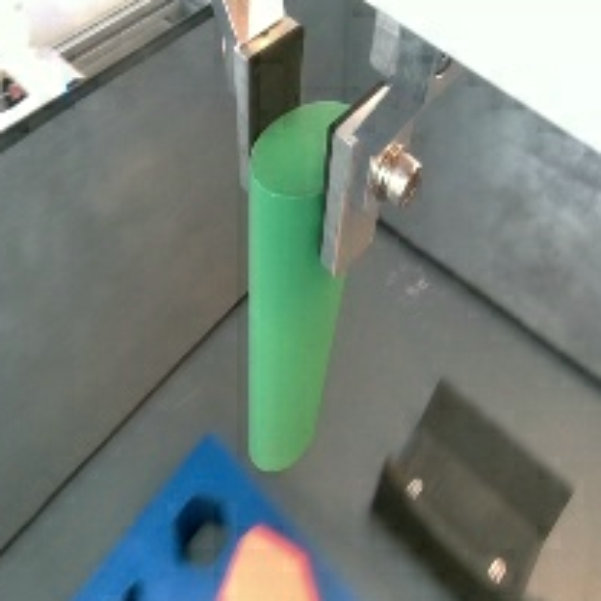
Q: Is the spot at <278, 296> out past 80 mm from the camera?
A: yes
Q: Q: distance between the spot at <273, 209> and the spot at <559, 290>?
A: From the spot at <273, 209> to the spot at <559, 290> it is 43.0 cm.
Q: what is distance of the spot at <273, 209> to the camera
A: The estimated depth of the spot at <273, 209> from the camera is 13.5 cm.
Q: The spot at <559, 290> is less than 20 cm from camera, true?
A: no
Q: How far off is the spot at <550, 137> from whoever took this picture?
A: Relative to the camera, the spot at <550, 137> sits at a depth of 47.9 cm.
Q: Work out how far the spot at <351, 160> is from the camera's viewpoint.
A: The spot at <351, 160> is at a depth of 11.5 cm.
